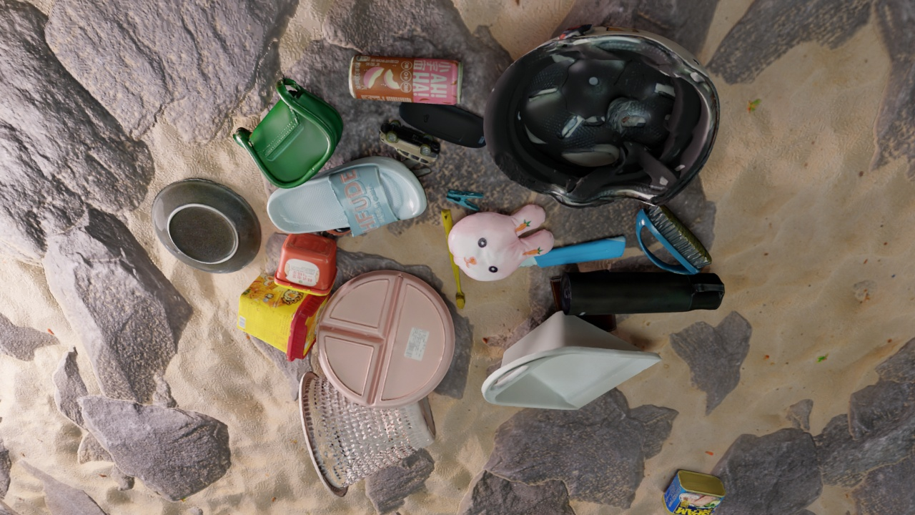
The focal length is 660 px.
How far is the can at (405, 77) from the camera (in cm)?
87.1
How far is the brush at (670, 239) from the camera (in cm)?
99.6
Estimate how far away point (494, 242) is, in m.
0.990
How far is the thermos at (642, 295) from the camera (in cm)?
102.0
